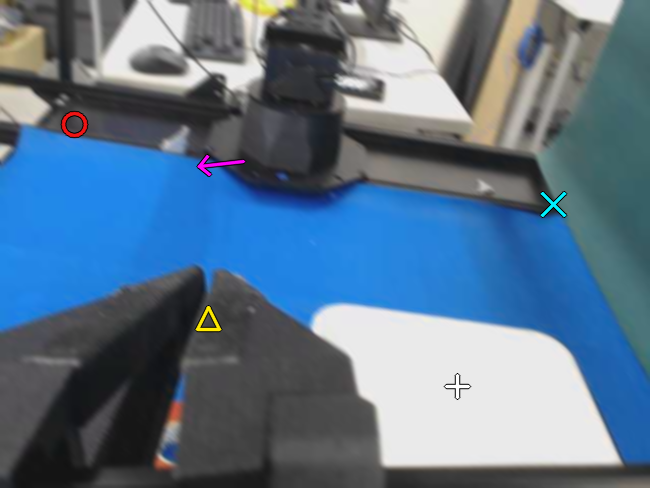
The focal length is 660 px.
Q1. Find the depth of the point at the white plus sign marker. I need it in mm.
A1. approximately 468 mm

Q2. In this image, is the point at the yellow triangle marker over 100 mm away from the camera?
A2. no

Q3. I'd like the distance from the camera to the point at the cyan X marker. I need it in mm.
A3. approximately 837 mm

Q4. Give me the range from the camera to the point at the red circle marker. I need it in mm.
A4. approximately 853 mm

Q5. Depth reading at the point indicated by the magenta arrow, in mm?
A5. approximately 791 mm

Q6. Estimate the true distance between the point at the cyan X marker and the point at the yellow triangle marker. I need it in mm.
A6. approximately 815 mm

